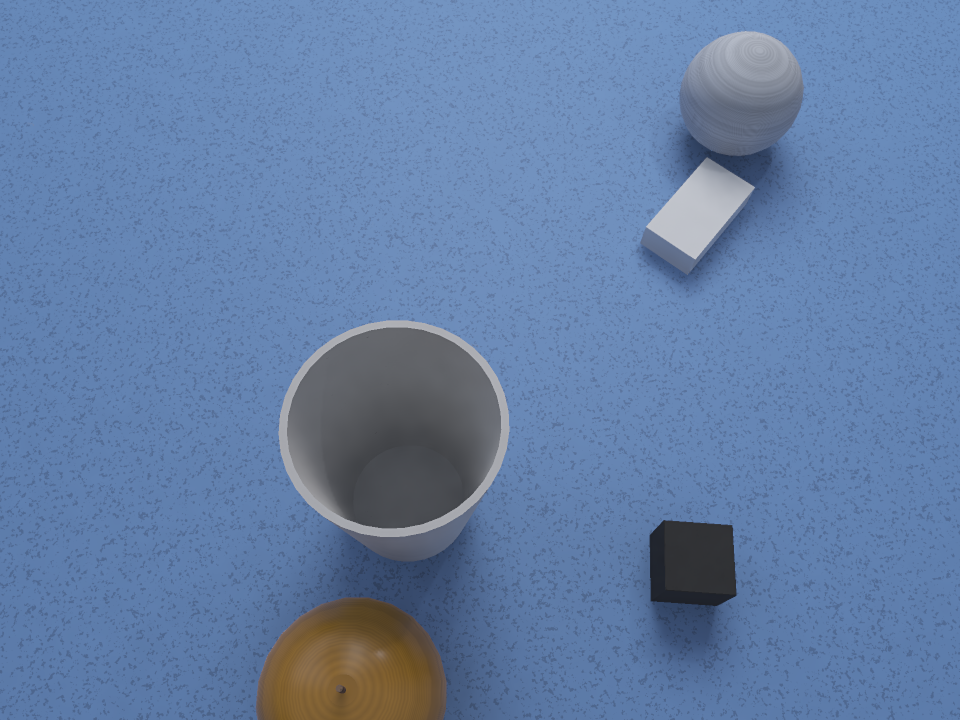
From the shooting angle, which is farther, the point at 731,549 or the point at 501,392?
the point at 731,549

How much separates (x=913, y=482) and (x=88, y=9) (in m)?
0.553

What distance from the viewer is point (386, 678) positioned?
314 mm

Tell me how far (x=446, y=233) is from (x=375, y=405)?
13.6 cm

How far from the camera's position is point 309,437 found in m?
0.337

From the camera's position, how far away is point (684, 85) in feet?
1.550

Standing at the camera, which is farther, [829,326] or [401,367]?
[829,326]

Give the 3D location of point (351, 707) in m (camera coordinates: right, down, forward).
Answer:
(-0.047, 0.126, 0.308)

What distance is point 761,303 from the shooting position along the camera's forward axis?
46.1 centimetres

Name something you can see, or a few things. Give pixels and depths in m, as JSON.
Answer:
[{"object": "ball", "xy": [741, 93], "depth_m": 0.446}, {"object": "cube", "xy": [692, 563], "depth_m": 0.371}]

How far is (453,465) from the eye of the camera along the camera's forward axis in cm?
41.3

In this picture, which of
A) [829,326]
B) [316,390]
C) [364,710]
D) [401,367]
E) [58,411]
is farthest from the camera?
[829,326]

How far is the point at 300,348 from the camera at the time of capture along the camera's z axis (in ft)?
1.451

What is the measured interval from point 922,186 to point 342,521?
0.399 metres

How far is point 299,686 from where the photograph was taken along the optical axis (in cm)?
31.2

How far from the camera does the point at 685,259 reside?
0.458m

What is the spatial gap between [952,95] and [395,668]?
476mm

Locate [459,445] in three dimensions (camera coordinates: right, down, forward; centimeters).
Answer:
(-0.9, 3.9, 39.0)
